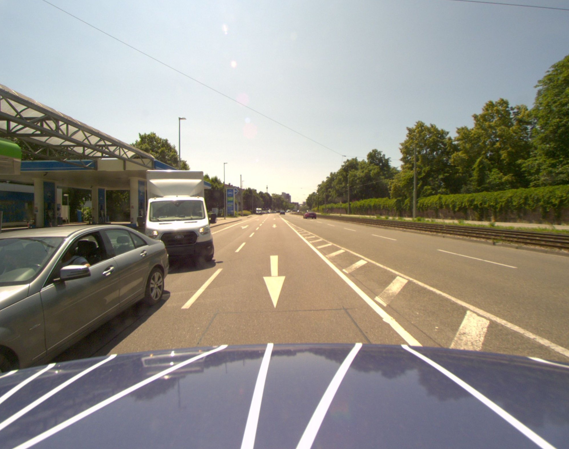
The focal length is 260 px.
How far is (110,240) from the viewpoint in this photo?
3761 millimetres

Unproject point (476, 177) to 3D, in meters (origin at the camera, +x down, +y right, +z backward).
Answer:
(-5.32, 21.36, -30.42)

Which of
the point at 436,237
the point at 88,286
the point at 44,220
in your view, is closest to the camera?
the point at 88,286

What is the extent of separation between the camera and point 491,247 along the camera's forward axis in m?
11.2

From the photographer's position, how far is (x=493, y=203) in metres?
25.8

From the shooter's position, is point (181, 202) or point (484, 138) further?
point (484, 138)

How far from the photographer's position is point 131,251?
418cm

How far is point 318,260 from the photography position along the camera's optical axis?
28.5ft

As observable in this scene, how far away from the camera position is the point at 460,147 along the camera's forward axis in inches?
1573

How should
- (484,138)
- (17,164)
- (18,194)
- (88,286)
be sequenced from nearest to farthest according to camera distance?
(88,286)
(17,164)
(18,194)
(484,138)

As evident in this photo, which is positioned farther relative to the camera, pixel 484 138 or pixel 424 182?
pixel 424 182

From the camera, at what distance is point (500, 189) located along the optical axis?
98.7 ft

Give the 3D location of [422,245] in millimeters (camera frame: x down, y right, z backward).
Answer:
(906, 6037, -11920)

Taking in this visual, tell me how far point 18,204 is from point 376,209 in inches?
2129

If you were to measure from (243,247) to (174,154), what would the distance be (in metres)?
40.6

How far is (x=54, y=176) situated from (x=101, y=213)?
11.4 meters

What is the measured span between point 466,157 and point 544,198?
53.8 ft

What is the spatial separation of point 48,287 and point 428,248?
38.8 feet

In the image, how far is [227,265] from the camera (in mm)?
8187

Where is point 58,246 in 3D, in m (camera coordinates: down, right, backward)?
(0.26, -2.65, -2.92)

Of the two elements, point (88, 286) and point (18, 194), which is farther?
point (18, 194)

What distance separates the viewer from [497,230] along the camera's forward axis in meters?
19.1

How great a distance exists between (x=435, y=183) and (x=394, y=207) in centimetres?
861
